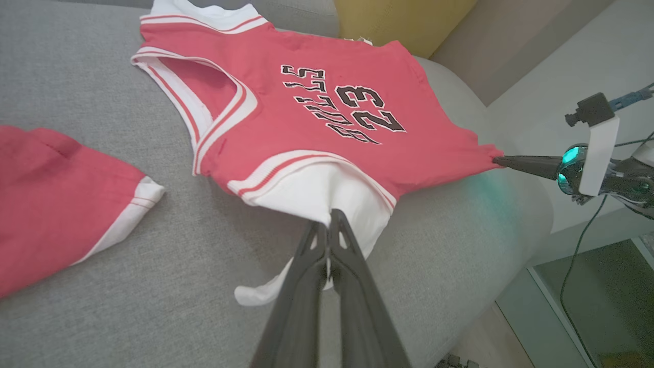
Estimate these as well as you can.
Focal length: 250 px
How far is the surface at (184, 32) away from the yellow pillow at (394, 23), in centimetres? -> 52.7 cm
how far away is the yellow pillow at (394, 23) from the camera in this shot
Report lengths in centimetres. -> 60.3 cm
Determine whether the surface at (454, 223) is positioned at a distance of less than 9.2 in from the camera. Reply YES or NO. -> NO
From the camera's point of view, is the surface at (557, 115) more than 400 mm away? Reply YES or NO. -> YES
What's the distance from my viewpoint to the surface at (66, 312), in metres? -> 0.133 m
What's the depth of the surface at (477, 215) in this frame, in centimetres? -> 36.4 cm
